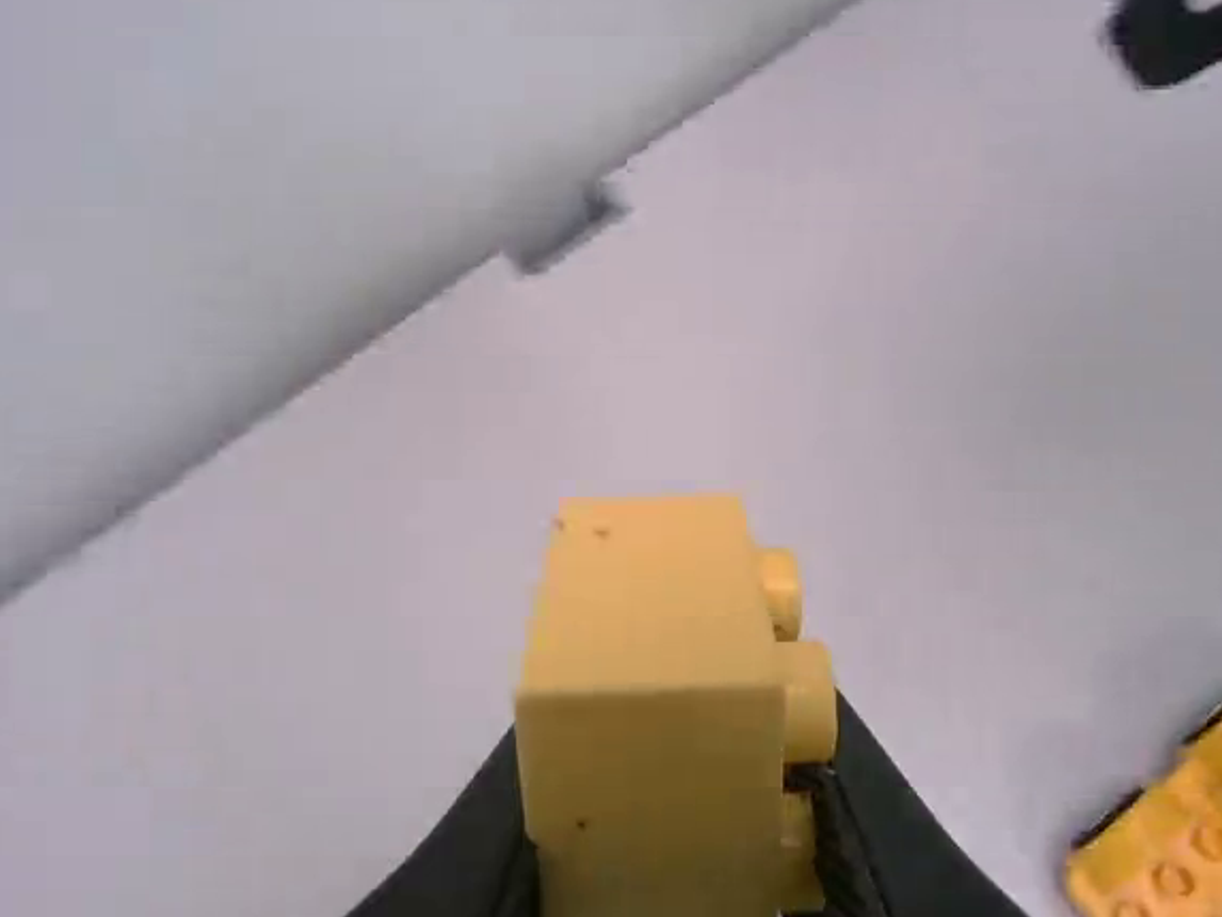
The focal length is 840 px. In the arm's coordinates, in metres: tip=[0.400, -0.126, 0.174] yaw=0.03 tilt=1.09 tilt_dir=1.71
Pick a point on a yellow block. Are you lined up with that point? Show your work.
Yellow block: pixel (651, 692)
Going straight down, the gripper lands at: (683, 721)
Offset right in the picture ≈ 0.007 m, ignoring height (the point only appears left of the landing spot because of the viewpoint)
Offset up in the picture ≈ -0.009 m, ignoring height (the point only appears above the landing spot because of the viewpoint)
Picture right, in the arm's axes = (cos(yaw), sin(yaw)) = (cos(0.03), sin(0.03)) = (1.000, 0.030)
Picture up, in the arm's axes = (-sin(yaw), cos(yaw)) = (-0.030, 1.000)
Move = offset right × picture right + offset up × picture up = 0.007 × (1.000, 0.030) + (-0.009) × (-0.030, 1.000) = (0.007, -0.009) m
Target = tip + move = (0.400, -0.126) + (0.007, -0.009) = (0.407, -0.135) m
Length of the move = √(0.007² + (-0.009)²) = 0.011 m
Lined up (within 0.02 m)? 0.011 < 0.02, so yes
